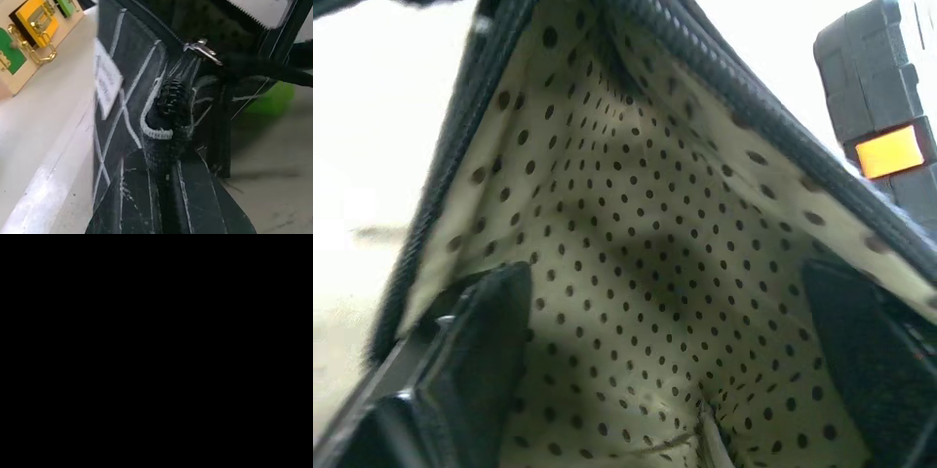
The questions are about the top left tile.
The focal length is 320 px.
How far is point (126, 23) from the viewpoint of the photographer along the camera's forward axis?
13.1 cm

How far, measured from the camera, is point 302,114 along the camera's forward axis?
193 millimetres

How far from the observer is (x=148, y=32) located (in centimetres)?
11.6

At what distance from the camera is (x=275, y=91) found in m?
0.198

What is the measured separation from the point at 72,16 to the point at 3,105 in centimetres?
22.9

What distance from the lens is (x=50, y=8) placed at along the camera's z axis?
544 mm

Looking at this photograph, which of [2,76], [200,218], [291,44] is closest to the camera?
[200,218]

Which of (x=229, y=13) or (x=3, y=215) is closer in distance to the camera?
(x=229, y=13)

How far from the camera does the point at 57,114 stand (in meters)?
0.346

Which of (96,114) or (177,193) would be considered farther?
(96,114)

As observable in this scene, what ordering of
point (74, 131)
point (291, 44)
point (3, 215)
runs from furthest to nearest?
point (74, 131), point (3, 215), point (291, 44)

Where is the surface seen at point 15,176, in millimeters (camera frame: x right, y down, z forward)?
(-127, 54, 282)

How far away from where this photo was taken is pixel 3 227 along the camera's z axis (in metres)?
0.231

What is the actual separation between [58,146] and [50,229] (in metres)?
0.097

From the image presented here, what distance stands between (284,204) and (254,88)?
55mm

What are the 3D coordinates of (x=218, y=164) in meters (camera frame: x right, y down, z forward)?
(0.028, 0.022, 0.146)

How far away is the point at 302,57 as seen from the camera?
21.6 centimetres

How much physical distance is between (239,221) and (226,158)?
0.082m

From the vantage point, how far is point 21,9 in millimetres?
480

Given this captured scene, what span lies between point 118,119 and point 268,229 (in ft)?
0.270

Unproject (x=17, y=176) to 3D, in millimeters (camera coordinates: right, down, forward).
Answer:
(-124, 54, 281)

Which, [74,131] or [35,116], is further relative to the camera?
[35,116]

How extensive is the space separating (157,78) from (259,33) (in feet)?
0.310
